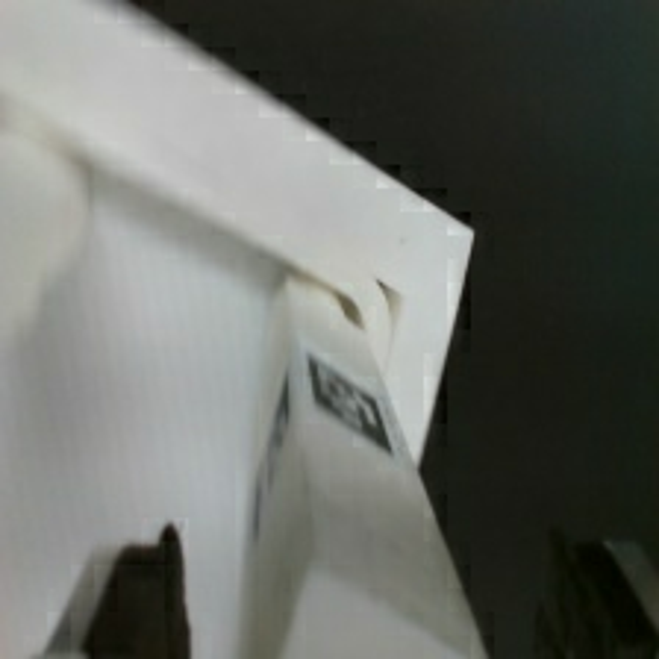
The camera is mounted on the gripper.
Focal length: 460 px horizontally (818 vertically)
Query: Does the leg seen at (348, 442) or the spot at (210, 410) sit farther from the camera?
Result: The spot at (210, 410).
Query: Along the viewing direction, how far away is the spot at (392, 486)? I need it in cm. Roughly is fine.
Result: About 9 centimetres.
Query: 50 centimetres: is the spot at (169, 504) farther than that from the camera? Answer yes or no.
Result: No
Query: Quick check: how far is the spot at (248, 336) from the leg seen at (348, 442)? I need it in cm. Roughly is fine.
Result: Around 10 centimetres.
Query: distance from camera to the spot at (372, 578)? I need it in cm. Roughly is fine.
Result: I'd estimate 7 centimetres.
